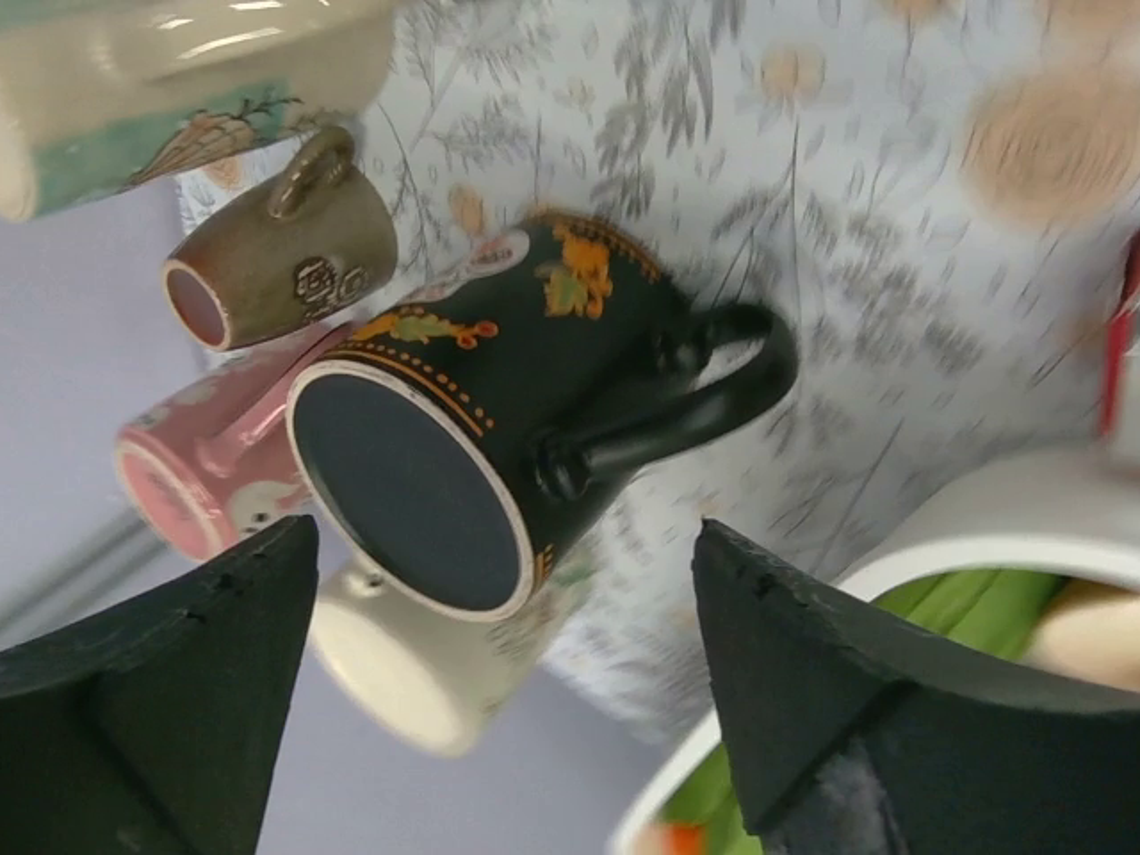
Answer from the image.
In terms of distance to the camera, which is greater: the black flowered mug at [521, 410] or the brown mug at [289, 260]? The brown mug is further away.
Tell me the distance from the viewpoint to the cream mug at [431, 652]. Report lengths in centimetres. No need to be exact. The depth is 32 centimetres.
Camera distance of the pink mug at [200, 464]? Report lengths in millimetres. Roughly 349 millimetres from the viewpoint.
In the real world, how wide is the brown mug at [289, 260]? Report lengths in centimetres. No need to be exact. 6 centimetres
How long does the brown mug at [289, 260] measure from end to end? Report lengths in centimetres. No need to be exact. It's about 10 centimetres long.
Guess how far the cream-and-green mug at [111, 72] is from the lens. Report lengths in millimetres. About 210 millimetres from the camera.
